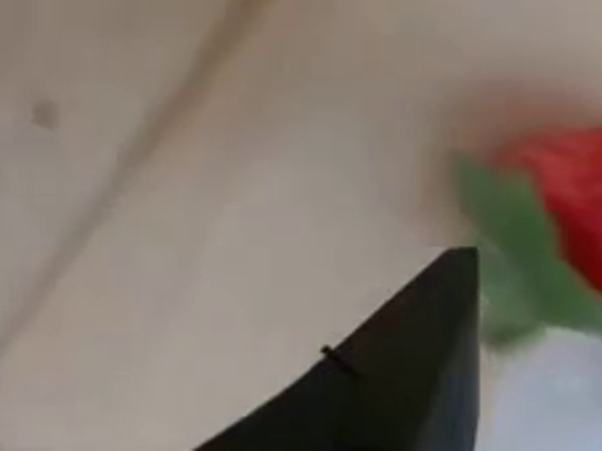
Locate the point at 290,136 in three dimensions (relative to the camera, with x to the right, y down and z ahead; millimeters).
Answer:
(-1, -13, 131)

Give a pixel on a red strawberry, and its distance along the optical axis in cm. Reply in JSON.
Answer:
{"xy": [600, 200], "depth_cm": 12.4}

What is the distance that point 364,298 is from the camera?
0.496 ft

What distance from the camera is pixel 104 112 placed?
0.123 m

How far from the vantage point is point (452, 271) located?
9.5 cm

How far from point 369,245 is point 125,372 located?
0.043 m

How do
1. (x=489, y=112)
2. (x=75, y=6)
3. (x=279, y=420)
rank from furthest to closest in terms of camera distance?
(x=489, y=112)
(x=75, y=6)
(x=279, y=420)

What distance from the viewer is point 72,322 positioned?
0.139 m

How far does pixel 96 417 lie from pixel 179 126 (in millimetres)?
52

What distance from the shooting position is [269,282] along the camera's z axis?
14.4cm

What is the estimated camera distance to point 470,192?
5.61 inches

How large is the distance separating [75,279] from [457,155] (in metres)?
0.061

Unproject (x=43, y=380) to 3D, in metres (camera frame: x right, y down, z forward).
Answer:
(-0.037, 0.023, 0.143)

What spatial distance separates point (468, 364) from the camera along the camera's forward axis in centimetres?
8.4

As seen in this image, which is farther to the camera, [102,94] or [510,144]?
[510,144]

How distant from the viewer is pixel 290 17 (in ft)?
0.398

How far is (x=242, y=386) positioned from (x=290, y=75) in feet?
0.185

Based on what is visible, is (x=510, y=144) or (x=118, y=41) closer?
(x=118, y=41)
